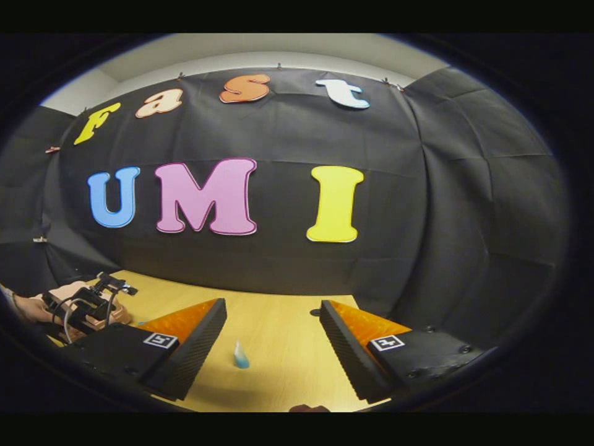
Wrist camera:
what is distance of the tube located at (241, 355) to the camera
Report lengths in cm.

Roughly 26.8 cm

Does the spot at pixel (300, 334) or the spot at pixel (312, 169) sit farther from the camera?

The spot at pixel (312, 169)

For this image, determine the depth of the spot at pixel (283, 258). Report lengths in cm.

Roughly 61.5 cm

Which is the far one, the spot at pixel (345, 313) or the spot at pixel (375, 130)?

The spot at pixel (375, 130)

